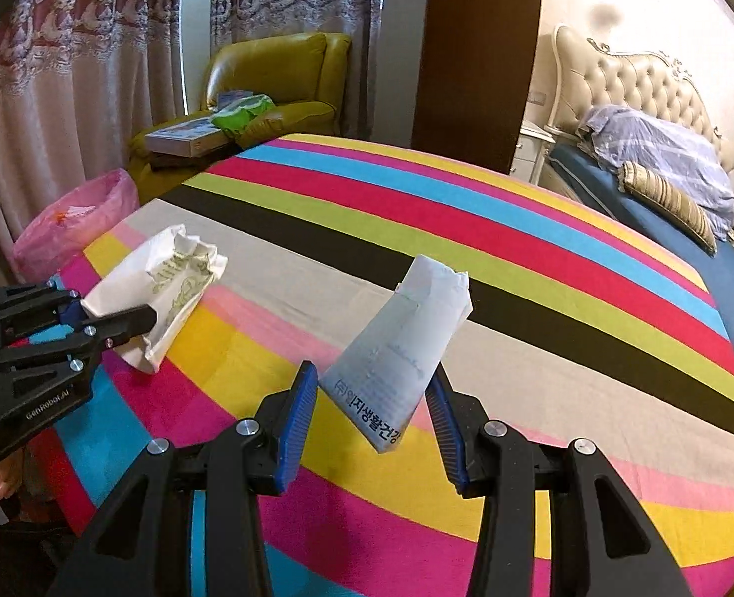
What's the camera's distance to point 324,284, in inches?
It's 9 inches away.
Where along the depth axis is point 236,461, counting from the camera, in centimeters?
Its depth is about 6 centimeters.
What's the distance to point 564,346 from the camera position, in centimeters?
The depth is 18 centimeters.
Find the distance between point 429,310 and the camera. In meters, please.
0.10 meters or so.
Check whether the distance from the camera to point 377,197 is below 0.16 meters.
No.
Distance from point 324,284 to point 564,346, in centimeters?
About 18 centimeters apart.
